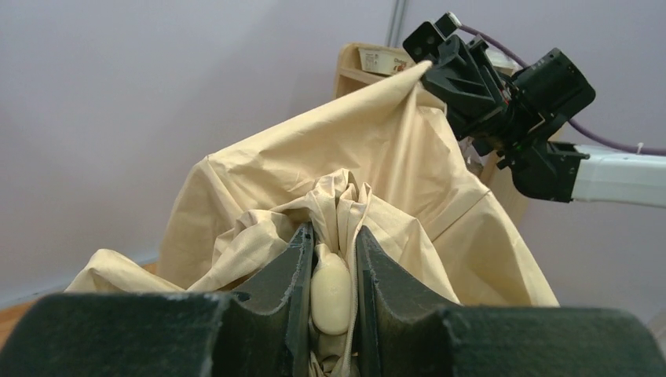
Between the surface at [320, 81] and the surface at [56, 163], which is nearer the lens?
The surface at [56, 163].
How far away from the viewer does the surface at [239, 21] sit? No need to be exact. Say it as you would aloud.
Sixty-six centimetres.
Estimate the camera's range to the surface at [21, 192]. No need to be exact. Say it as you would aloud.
Fifty-three centimetres.
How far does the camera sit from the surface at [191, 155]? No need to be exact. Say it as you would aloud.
Seventy-one centimetres.
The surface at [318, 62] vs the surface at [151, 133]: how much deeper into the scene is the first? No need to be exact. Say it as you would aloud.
Twenty centimetres.
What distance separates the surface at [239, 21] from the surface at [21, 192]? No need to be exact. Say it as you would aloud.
Forty-seven centimetres.
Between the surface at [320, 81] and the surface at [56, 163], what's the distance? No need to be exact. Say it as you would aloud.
Fifty-seven centimetres.
